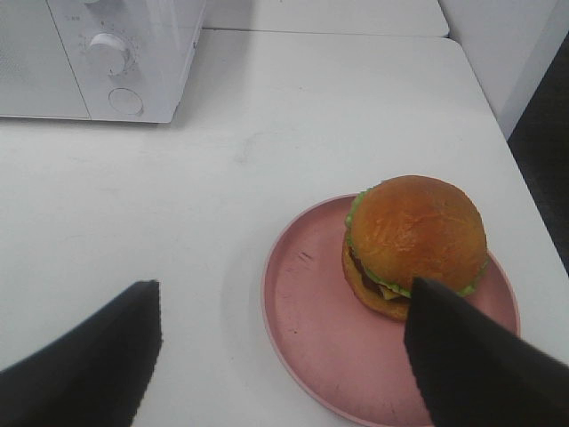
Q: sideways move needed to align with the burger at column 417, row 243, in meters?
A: About 0.095 meters to the right, I think.
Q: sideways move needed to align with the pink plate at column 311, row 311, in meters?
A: About 0.026 meters to the right, I think.
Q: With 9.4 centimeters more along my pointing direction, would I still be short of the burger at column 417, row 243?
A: yes
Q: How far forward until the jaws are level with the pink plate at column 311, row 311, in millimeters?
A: Something like 206 millimeters.
